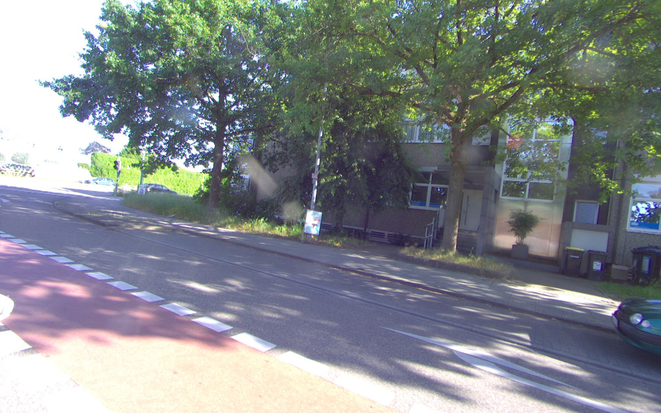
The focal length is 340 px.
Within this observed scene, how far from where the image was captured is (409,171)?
16.6 m

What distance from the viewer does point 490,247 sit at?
1681cm

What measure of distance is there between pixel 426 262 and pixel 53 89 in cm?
1594

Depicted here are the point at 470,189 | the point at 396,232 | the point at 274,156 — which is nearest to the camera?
the point at 470,189

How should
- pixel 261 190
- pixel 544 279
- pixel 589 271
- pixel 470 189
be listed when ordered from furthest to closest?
pixel 261 190 > pixel 470 189 > pixel 589 271 > pixel 544 279

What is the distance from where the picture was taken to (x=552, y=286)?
976cm

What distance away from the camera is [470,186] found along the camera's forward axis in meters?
19.2

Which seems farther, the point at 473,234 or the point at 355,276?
the point at 473,234

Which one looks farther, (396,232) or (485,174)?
(396,232)

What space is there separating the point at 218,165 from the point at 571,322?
1560cm

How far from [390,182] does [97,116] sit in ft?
44.4

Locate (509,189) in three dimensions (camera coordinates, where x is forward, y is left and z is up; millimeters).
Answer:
(19402, -10107, 1440)

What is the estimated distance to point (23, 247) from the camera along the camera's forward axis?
23.0ft

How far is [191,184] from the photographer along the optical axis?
7821cm

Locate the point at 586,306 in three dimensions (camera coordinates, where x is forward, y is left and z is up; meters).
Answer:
(7.78, -5.82, -1.99)

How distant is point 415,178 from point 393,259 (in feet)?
21.3

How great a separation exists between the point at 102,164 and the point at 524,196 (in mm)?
67976

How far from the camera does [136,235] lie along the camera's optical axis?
10978 mm

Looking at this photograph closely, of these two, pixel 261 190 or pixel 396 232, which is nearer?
pixel 396 232

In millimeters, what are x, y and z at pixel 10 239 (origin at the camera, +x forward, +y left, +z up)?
(7602, 7187, -513)

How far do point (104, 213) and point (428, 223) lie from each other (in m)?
16.2

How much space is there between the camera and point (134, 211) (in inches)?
696

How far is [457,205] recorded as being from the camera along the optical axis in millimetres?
11131
